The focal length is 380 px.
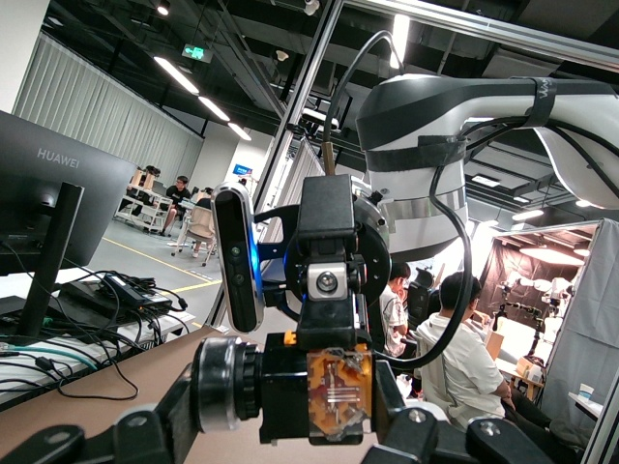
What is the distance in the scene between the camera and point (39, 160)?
74.9cm

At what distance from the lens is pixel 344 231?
7.00 inches

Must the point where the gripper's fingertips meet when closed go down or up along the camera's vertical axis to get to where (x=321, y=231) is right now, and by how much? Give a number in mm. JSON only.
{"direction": "up", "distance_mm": 65}

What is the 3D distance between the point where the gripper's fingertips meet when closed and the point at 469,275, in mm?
184

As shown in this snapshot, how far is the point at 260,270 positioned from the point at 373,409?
0.114 m

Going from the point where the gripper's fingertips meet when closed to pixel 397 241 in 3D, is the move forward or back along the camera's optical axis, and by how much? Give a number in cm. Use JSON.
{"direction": "forward", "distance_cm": 20.8}

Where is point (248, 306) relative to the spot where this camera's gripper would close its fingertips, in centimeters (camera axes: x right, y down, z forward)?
(-2.7, -2.1, 5.4)

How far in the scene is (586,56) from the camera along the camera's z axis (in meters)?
1.058

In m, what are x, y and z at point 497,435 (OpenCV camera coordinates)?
(0.049, 0.053, 0.099)

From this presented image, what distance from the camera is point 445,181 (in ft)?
1.142

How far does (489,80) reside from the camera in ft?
1.098

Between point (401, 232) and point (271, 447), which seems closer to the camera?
point (401, 232)

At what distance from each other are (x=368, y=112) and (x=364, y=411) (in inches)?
11.31

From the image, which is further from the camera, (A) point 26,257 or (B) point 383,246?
(A) point 26,257

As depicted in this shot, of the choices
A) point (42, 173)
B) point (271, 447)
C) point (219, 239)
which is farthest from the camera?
point (42, 173)

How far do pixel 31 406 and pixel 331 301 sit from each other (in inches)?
26.37

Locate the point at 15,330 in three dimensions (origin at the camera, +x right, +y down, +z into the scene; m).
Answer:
(-0.621, 0.196, 0.777)

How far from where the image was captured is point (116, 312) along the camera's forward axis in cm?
89.2

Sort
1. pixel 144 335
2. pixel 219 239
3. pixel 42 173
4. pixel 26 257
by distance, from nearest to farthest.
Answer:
pixel 219 239
pixel 42 173
pixel 26 257
pixel 144 335

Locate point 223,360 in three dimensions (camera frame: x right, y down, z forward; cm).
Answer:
(-3.3, 4.6, 13.9)

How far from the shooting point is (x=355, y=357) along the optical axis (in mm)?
138

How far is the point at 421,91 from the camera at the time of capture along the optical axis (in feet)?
1.089

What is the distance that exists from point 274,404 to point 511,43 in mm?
1325

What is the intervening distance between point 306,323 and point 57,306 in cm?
99.2

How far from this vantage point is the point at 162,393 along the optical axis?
75.0cm

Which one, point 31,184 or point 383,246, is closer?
point 383,246

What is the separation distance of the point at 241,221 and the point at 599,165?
1.165 feet
